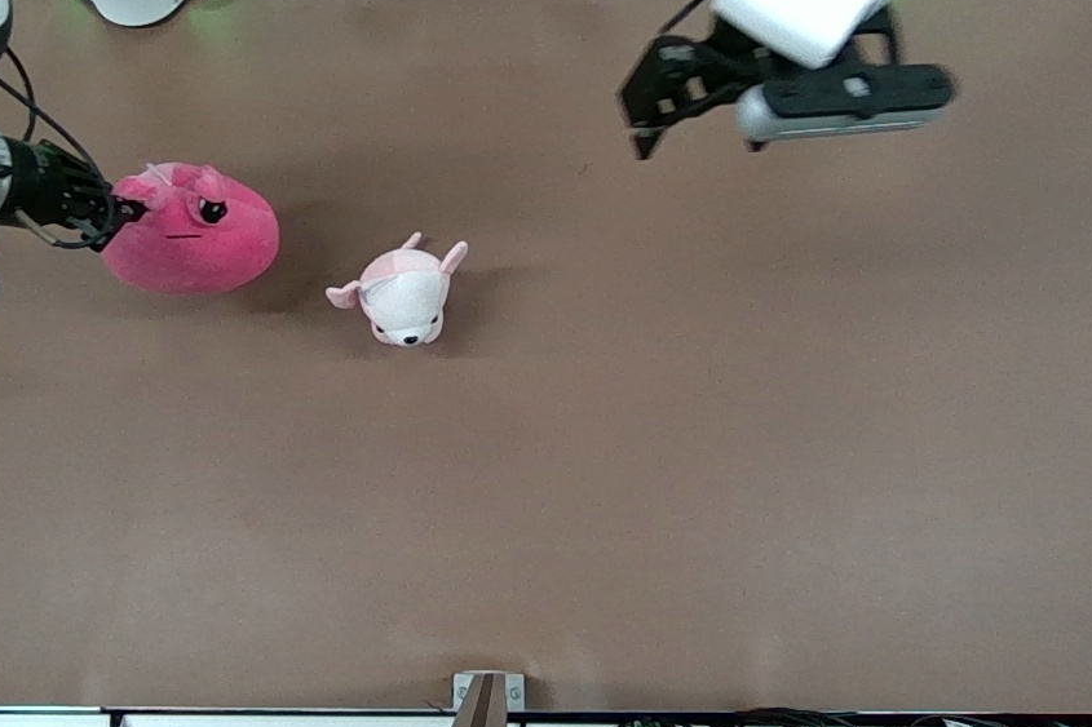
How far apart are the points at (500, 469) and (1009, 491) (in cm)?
61.7
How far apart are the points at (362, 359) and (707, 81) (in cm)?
68.2
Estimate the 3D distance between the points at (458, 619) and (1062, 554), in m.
0.715
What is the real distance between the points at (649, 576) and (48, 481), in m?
0.744
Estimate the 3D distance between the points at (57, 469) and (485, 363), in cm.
55.0
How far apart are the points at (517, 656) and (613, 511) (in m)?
0.199
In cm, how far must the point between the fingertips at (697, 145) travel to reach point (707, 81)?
9.5
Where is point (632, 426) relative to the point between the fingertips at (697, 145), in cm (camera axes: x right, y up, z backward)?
3.2, -28.2, -44.1
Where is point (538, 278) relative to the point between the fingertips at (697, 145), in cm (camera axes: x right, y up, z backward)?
-8.1, -9.6, -51.6
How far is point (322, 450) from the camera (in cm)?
106.4
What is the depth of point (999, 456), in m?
1.044
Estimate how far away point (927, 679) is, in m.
0.961
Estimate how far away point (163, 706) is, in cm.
96.7
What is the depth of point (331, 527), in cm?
102.8
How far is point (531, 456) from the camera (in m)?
1.059
